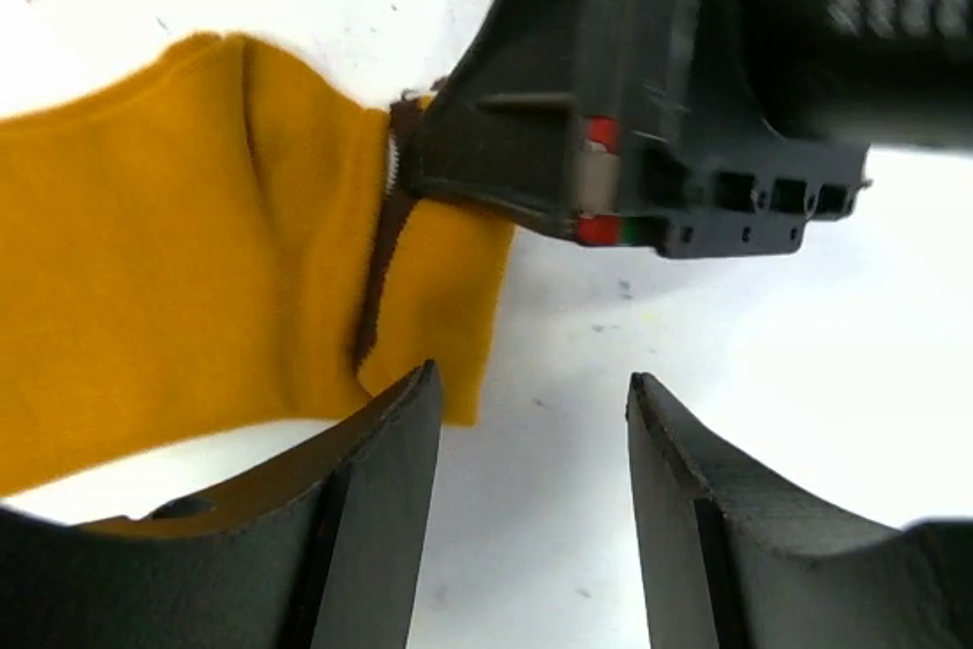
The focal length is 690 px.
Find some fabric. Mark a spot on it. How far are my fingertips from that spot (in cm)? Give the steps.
Where the fingertips would meet: at (534, 386), depth ≈ 14.9 cm
Fabric: at (189, 210), depth ≈ 16.5 cm
Forward = object depth − fingertip depth = 16.5 − 14.9 = 1.6 cm
Right of the fingertips ≈ -8.4 cm
Down from the fingertips ≈ -4.0 cm
Straight-line distance = √(forward² + right² + down²) = √(1.6² + (-8.4)² + (-4.0)²) = 9.4 cm
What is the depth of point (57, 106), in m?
0.155
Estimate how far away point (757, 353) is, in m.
0.259
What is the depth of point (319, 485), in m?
0.083
